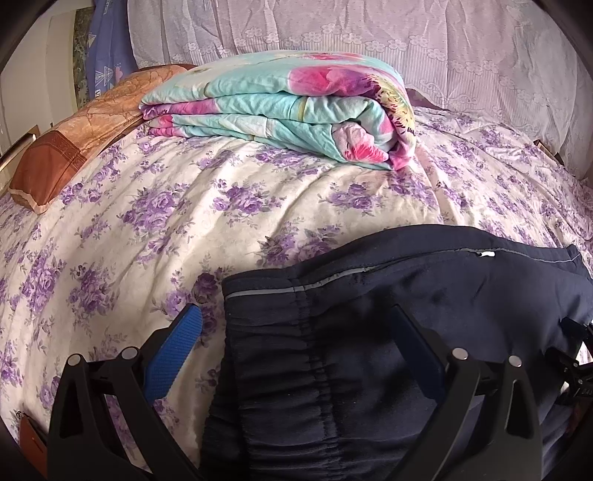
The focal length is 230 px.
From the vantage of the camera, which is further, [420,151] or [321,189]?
[420,151]

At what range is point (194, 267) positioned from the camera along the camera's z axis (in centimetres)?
15.0

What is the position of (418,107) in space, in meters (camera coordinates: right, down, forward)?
(0.344, -0.377, 0.480)

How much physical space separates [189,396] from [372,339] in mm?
105

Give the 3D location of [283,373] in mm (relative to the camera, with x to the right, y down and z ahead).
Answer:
(-5, 60, 92)

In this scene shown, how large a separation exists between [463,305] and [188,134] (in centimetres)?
39.6

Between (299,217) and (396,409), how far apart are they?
0.15 metres

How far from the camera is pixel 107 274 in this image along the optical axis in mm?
135

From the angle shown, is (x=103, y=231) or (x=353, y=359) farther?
(x=103, y=231)

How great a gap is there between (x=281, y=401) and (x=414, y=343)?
6.2 cm

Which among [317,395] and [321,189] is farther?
[321,189]

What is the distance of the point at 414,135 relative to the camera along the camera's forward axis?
0.22m

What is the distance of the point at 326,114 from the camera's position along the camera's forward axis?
0.23 meters

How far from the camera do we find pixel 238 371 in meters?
0.09

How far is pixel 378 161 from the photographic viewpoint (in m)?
0.24

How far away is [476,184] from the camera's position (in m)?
0.29

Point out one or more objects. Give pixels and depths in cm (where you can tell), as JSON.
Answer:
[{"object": "brown pillow", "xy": [74, 141]}, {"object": "bed", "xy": [259, 207], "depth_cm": 19.3}, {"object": "elastic waistband", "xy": [282, 355], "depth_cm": 9.8}, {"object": "folded quilt", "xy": [282, 111], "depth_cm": 24.6}]

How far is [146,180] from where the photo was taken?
0.21 metres
